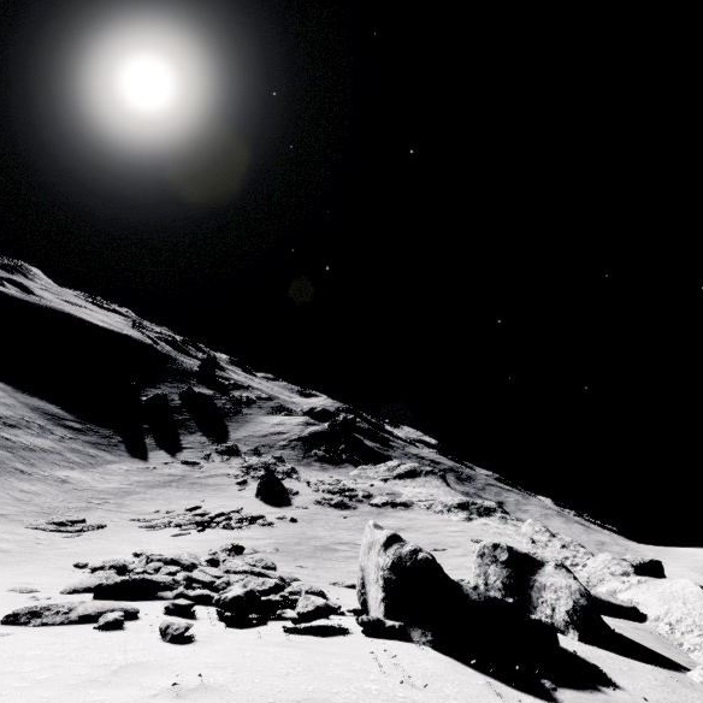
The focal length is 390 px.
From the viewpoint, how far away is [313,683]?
4472 millimetres

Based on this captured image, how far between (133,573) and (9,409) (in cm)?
3573

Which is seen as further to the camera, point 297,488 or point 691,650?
point 297,488

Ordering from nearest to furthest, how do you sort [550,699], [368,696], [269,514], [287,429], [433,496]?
1. [368,696]
2. [550,699]
3. [269,514]
4. [433,496]
5. [287,429]

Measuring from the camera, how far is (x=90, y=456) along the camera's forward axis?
1374 inches

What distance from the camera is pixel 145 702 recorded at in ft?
12.3

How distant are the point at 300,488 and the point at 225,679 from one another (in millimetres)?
30281

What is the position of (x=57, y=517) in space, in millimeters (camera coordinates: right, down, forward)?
(-16709, 9547, 21496)

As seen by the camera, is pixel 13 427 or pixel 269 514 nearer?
pixel 269 514

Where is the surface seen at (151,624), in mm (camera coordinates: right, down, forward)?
(-3655, 5014, 6961)

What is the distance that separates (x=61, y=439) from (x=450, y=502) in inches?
1393

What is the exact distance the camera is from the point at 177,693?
13.0 ft

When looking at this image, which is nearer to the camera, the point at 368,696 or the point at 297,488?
the point at 368,696

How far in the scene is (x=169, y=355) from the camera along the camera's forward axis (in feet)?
259

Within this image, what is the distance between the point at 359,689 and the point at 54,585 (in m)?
10.8

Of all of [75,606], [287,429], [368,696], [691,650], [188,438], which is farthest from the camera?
[287,429]

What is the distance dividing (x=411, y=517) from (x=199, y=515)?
1414 cm

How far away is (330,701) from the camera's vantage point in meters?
4.05

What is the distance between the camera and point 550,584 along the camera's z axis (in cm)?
950

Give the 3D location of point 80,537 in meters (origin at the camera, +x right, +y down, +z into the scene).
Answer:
(-13.83, 9.60, 19.32)

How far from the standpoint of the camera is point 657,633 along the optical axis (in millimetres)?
11083

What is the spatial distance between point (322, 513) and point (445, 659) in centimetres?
2152

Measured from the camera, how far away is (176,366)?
2903 inches
